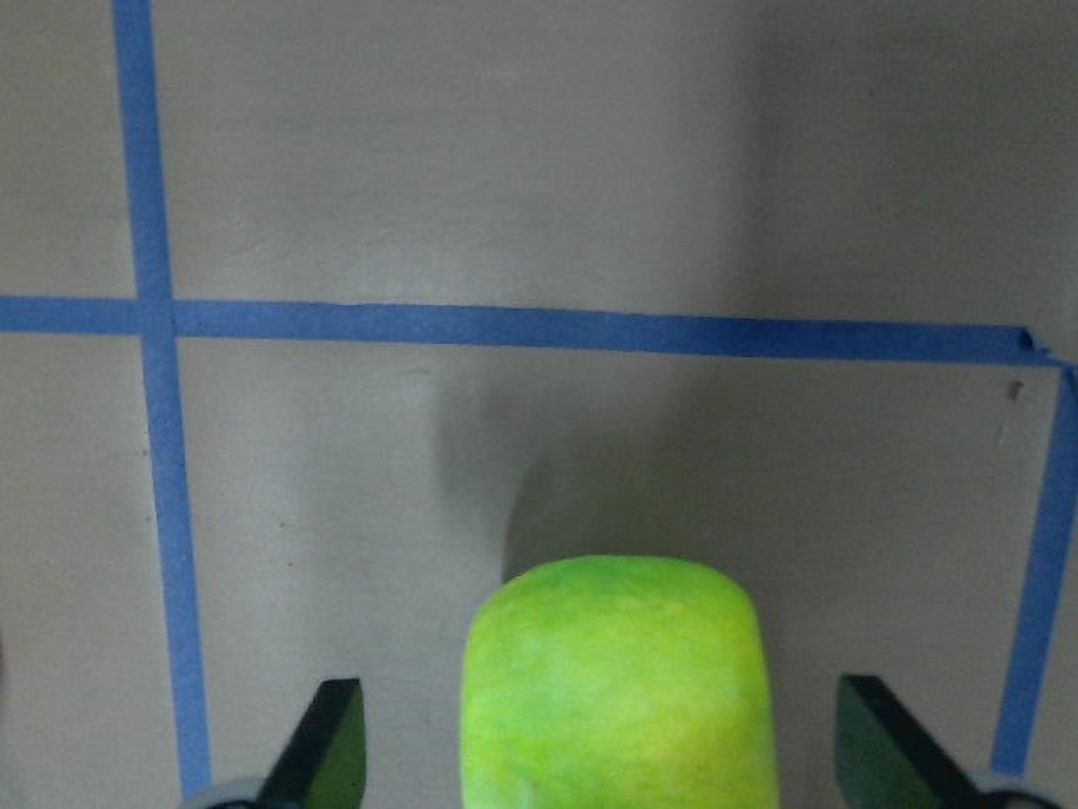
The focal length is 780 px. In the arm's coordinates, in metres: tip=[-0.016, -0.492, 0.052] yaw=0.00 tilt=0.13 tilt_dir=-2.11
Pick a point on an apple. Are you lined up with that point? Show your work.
Apple: at (615, 686)
Going straight down, the gripper lands at: (603, 687)
Error right in the image ≈ 0.003 m
Error up in the image ≈ 0.003 m
Image right, in the arm's axes = (cos(yaw), sin(yaw)) = (cos(0.00), sin(0.00)) = (1.000, 0.000)
Image up, in the arm's axes = (-sin(yaw), cos(yaw)) = (0.000, 1.000)
Move = error right × image right + error up × image up = 0.003 × (1.000, 0.000) + 0.003 × (0.000, 1.000) = (0.003, 0.003) m
Target = tip + move = (-0.016, -0.492) + (0.003, 0.003) = (-0.013, -0.489) m
Distance to move = √(0.003² + 0.003²) = 0.004 m
Lined up (within 0.02 m)? 0.004 < 0.02, so yes
